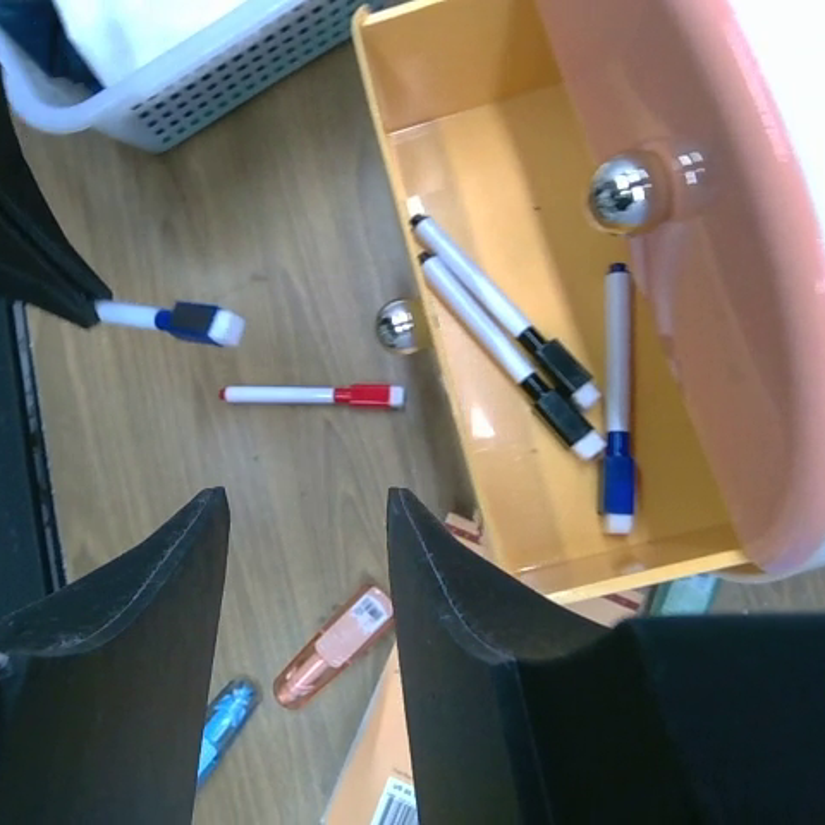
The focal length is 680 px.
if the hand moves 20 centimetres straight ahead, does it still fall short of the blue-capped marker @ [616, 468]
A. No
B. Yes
A.
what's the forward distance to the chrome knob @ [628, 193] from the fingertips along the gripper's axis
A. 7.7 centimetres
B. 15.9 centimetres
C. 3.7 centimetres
A.
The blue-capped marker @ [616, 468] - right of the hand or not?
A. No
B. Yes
B.
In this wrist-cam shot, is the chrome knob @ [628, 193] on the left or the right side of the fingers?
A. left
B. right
B.
